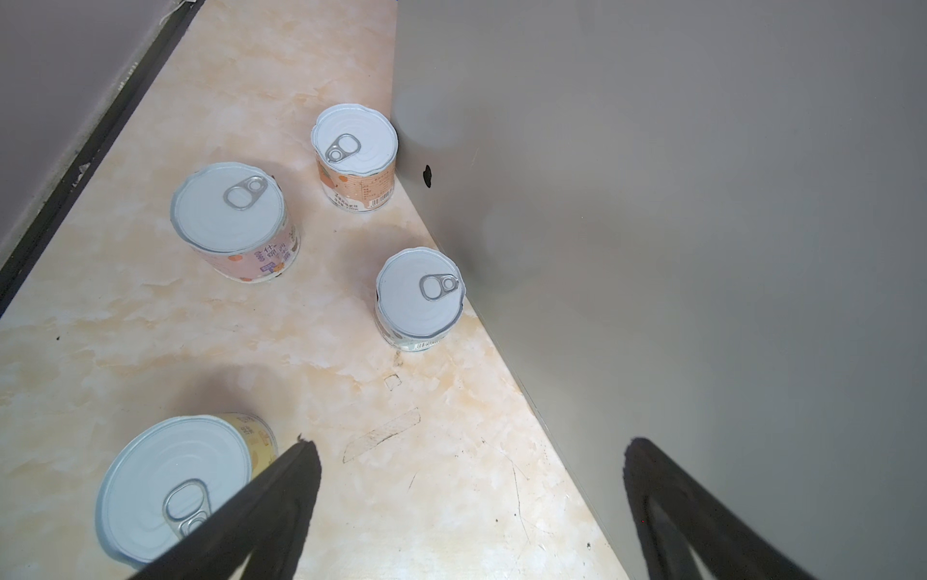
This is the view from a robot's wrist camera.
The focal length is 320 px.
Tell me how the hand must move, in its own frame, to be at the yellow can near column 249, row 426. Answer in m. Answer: Left 0.152 meters; down 0.102 meters; forward 0.099 meters
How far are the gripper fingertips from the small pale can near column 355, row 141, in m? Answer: 0.280 meters
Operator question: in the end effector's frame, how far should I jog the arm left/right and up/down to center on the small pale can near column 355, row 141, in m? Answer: Left 0.099 meters; up 0.057 meters
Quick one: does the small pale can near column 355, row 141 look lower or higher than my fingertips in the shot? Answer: Higher
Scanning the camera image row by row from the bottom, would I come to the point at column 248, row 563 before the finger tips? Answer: Yes
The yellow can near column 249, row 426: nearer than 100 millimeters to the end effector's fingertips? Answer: No
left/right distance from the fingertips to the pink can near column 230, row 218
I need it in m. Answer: Left 0.178 meters
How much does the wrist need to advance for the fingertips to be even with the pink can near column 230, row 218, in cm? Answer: 17.8 centimeters
